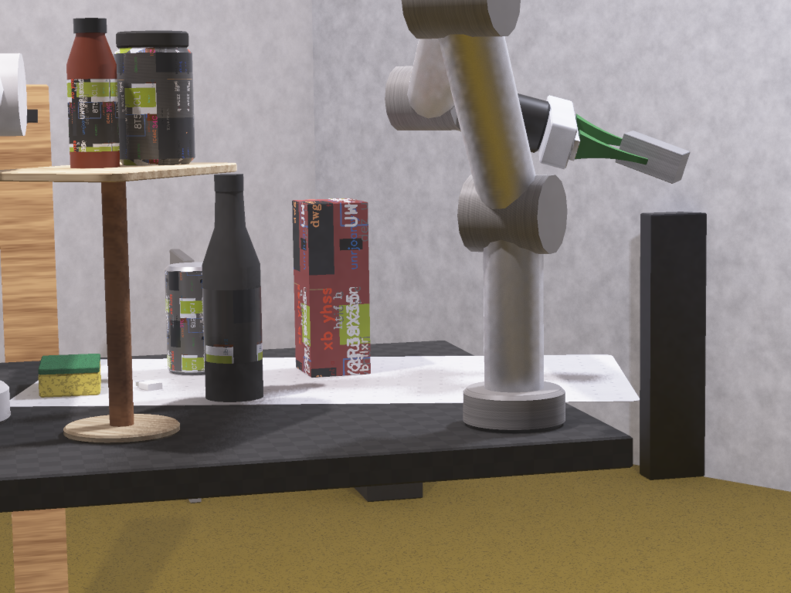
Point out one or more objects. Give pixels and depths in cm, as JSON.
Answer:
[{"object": "bottle", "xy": [232, 301], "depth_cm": 167.8}, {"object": "block", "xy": [657, 156], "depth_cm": 184.2}]

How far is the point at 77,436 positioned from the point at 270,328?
460.1 cm

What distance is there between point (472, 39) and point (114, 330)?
0.42 meters

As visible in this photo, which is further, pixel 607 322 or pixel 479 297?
pixel 479 297

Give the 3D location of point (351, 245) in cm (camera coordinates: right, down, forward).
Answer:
(-4.9, -5.6, 182.7)

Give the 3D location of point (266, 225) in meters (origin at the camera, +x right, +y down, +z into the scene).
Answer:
(-0.470, -0.258, 6.050)

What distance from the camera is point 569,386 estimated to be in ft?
5.75

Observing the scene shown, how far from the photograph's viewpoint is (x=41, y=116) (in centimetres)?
311.6

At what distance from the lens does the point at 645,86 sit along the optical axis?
16.832 feet

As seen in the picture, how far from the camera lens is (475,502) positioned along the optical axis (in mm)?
4835

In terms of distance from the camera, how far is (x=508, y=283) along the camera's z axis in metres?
1.52

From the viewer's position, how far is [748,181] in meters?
4.91

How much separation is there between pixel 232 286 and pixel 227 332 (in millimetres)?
47

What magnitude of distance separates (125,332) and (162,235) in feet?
13.87

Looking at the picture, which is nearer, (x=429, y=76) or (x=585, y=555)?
(x=429, y=76)

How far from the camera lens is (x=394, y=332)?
6.00 metres

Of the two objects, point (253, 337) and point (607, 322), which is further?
point (607, 322)

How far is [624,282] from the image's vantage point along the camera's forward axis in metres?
5.26
